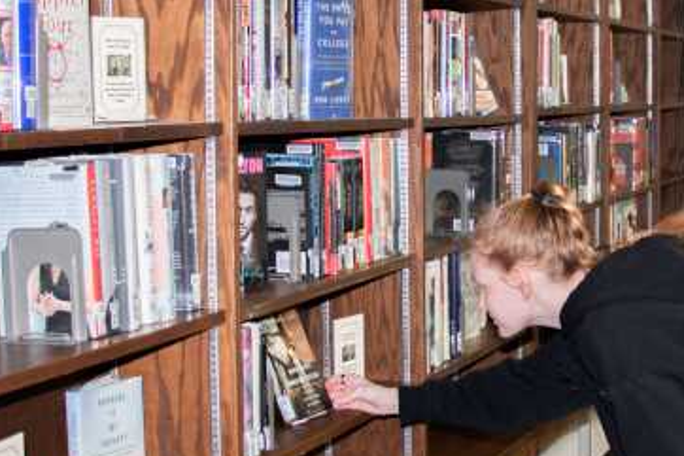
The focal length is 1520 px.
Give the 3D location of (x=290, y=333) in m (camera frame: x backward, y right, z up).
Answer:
(-3.14, -0.11, -0.22)

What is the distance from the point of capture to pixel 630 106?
580cm

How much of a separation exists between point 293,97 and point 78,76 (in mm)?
756

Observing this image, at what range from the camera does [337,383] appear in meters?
3.18

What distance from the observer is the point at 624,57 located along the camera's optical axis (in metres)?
6.10

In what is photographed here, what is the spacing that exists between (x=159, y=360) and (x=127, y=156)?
0.41 m

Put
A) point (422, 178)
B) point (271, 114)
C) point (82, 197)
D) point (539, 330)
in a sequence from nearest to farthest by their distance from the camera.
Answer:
1. point (82, 197)
2. point (271, 114)
3. point (422, 178)
4. point (539, 330)

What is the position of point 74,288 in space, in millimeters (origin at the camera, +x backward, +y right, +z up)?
(-2362, -408, -93)

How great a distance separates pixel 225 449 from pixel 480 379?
27.3 inches

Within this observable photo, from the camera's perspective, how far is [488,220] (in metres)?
2.73

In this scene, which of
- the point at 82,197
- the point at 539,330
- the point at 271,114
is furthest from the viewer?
the point at 539,330

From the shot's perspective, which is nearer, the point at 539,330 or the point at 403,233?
the point at 403,233

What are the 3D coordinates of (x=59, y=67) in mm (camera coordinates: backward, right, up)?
(-2304, -420, 240)

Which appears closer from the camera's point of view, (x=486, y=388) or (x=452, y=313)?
(x=486, y=388)

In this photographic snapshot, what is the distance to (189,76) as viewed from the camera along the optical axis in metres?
2.59

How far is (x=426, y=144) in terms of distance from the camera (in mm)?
3799

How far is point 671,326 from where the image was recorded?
2.38 metres

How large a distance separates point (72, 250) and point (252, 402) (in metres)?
0.60

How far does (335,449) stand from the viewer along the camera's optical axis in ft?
11.9

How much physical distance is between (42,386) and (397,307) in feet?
3.61

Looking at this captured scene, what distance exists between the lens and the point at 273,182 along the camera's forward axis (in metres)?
3.12

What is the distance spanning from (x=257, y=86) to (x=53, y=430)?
73 centimetres
